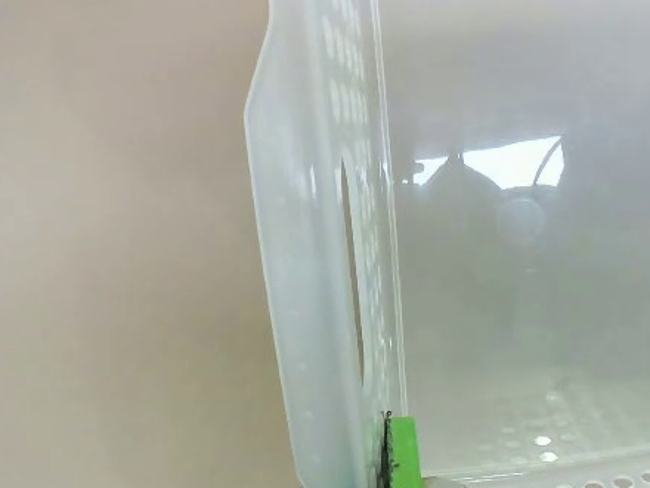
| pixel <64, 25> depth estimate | 0.20 meters |
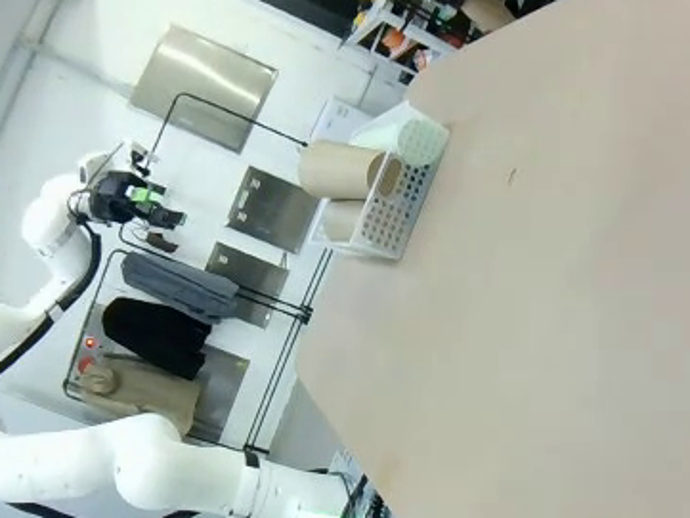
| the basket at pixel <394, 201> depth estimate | 0.87 meters |
